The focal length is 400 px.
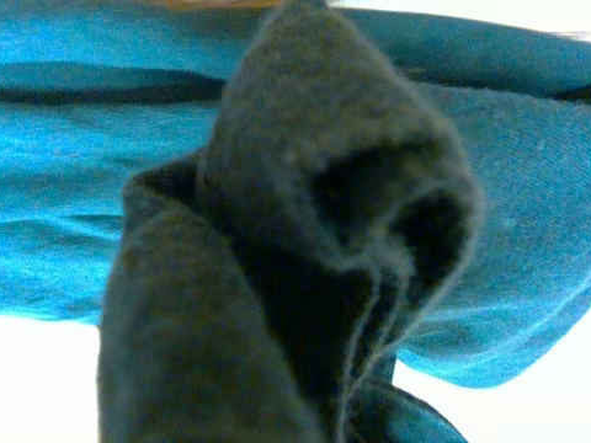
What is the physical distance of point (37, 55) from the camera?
128 mm

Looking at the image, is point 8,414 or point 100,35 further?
point 8,414

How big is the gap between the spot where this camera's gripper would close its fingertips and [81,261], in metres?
0.112

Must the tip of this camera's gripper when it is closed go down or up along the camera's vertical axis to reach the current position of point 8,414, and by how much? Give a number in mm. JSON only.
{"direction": "down", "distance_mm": 109}

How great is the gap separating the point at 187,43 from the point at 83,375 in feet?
0.706

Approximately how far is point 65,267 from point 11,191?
39 mm

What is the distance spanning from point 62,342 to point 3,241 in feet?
0.264

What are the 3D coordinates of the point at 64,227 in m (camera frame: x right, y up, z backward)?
(-0.098, -0.002, -0.161)

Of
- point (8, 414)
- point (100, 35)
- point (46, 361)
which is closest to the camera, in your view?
point (100, 35)

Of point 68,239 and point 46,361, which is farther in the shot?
point 46,361

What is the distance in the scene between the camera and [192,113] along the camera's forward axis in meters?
0.136

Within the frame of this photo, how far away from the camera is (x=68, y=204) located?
0.495 feet

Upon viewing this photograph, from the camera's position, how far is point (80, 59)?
0.425ft

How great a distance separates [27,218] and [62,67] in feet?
0.209

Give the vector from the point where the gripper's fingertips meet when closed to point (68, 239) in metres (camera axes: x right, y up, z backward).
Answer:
(-0.088, 0.027, -0.068)

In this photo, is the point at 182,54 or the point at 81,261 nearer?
the point at 182,54

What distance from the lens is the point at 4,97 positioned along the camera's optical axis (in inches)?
5.39

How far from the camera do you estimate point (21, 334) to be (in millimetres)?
211

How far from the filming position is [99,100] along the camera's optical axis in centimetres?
13.8

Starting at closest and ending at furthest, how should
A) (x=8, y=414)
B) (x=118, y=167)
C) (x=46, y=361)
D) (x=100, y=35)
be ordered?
(x=100, y=35) → (x=118, y=167) → (x=46, y=361) → (x=8, y=414)

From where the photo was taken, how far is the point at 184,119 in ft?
0.449

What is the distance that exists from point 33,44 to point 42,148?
3.6 cm

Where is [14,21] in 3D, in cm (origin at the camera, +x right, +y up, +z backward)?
(-9.2, 6.5, -12.1)

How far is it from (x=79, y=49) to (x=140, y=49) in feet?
0.071

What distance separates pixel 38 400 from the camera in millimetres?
260

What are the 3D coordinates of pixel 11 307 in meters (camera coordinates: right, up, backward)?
(-0.137, -0.041, -0.179)
